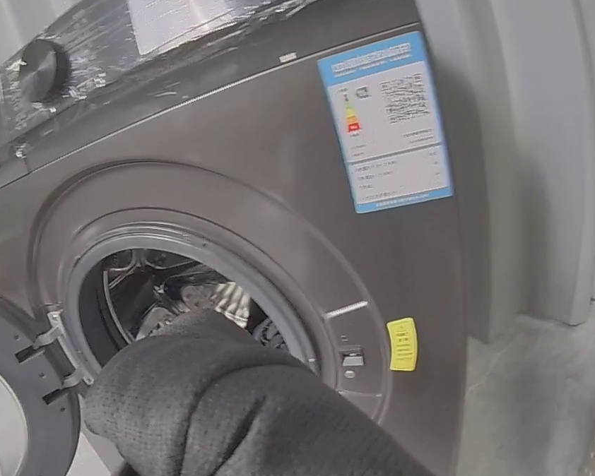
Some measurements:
true distance the spot at pixel (465,455) to the spot at pixel (348,323)	58.3 centimetres
the spot at pixel (87,31) distance to camera	24.9 centimetres
the spot at pixel (348,323) depth estimate	32.8 centimetres
estimated depth of the spot at pixel (100,102)	27.1 centimetres
depth at the spot at pixel (93,298)	43.8 centimetres
the spot at pixel (465,455) depth value	67.7 centimetres
the spot at pixel (93,298) to the spot at pixel (87,31) dist	34.0 centimetres
